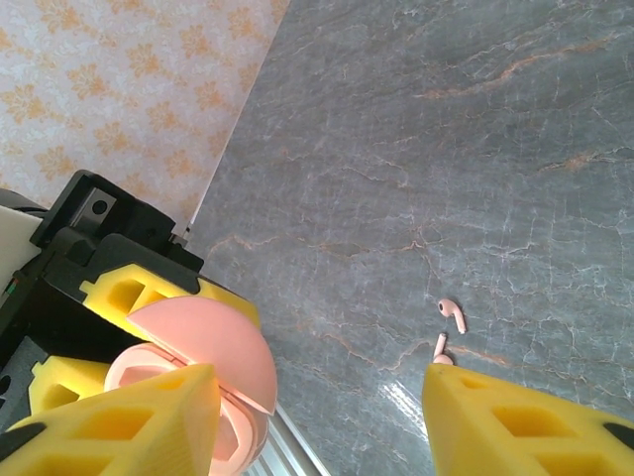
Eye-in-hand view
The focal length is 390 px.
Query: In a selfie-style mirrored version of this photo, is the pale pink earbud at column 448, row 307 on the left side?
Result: Yes
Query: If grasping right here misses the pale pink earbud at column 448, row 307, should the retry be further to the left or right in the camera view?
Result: Right
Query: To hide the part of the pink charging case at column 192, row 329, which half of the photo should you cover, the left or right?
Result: Left
